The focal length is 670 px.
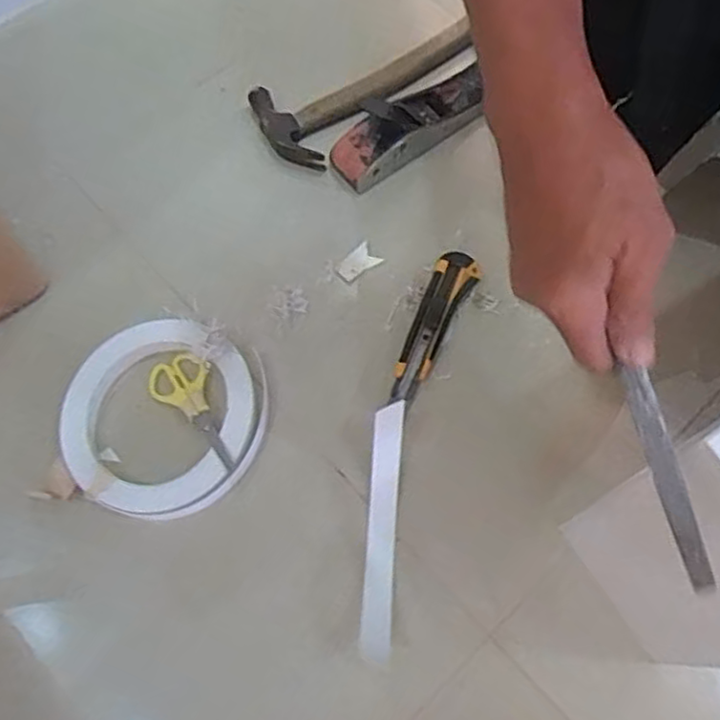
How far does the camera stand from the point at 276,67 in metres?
0.770

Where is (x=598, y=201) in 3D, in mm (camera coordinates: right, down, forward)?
(105, -70, 295)

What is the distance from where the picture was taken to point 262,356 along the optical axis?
0.599m

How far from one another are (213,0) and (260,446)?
571 millimetres

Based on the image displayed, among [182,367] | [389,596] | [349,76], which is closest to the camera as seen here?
[389,596]

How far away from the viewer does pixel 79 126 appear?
695 mm

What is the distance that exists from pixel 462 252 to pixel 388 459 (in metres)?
0.218

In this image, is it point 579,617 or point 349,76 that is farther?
point 349,76

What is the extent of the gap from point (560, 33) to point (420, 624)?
1.395 feet

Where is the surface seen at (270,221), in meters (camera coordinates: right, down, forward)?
(-0.089, -0.138, 0.663)

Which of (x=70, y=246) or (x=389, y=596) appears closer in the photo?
(x=389, y=596)

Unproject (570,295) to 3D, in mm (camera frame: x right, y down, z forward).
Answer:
(96, -29, 305)

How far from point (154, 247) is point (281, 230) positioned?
0.418ft

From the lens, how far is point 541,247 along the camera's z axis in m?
0.321

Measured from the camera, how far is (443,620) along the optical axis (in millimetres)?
528

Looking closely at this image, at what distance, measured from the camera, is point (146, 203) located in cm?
68.1

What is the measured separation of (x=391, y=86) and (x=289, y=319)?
29.8 cm

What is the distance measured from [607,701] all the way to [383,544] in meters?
0.210

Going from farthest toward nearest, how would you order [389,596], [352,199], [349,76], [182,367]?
[349,76] → [352,199] → [182,367] → [389,596]

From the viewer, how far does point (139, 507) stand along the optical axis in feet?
1.755

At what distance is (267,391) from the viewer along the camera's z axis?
58.6 cm

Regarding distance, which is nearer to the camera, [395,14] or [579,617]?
[579,617]

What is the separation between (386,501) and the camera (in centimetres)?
54.0
